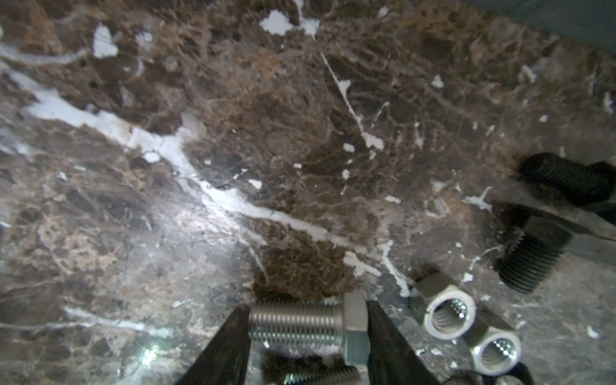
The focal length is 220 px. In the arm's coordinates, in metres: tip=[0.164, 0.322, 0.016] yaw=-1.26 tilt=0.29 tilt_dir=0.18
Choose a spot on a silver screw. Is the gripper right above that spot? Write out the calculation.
Silver screw: pixel (300, 322)
Going straight down, the gripper lands at: (308, 314)
Offset right in the image ≈ -0.004 m
Offset up in the image ≈ 0.001 m
Image right, in the arm's axes = (cos(yaw), sin(yaw)) = (cos(-1.26), sin(-1.26)) = (0.306, -0.952)
Image up, in the arm's axes = (-sin(yaw), cos(yaw)) = (0.952, 0.306)
Move = offset right × image right + offset up × image up = -0.004 × (0.306, -0.952) + 0.001 × (0.952, 0.306) = (0.000, 0.004) m
New position = tip + move = (0.164, 0.322) + (0.000, 0.004) = (0.164, 0.326) m
Length of the move = √(0.000² + 0.004²) = 0.004 m
Lined up (within 0.02 m)? 0.004 < 0.02, so yes
